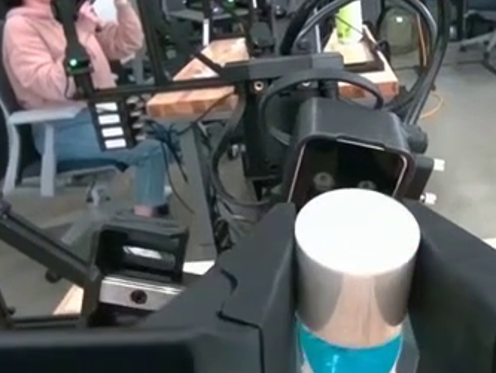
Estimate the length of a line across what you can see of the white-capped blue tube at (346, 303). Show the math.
Real size ~ 1.9 cm
Endpoints: (298, 303), (405, 303)
Size in the image = 405 - 298 = 107 px
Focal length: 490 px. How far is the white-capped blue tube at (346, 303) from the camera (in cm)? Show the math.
Depth = focal length * real size / size in the image = 490 * 1.9 / 107 = 8.7 cm
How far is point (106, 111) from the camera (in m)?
1.597
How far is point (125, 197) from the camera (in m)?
2.354
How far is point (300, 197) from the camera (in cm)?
21.5
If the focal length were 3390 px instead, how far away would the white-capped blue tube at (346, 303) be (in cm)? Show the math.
Depth = focal length * real size / size in the image = 3390 * 1.9 / 107 = 60.2 cm
